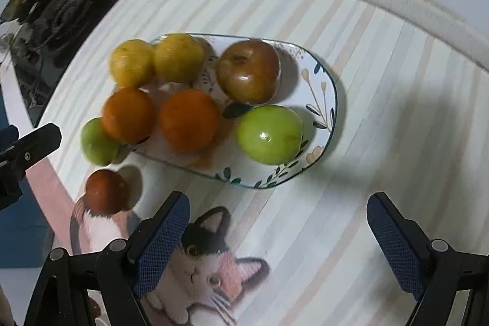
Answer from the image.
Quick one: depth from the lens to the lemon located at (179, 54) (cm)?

23 cm

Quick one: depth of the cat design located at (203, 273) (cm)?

22 cm

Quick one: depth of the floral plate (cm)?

25 cm

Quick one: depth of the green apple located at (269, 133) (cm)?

20 cm

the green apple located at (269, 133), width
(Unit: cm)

6 cm

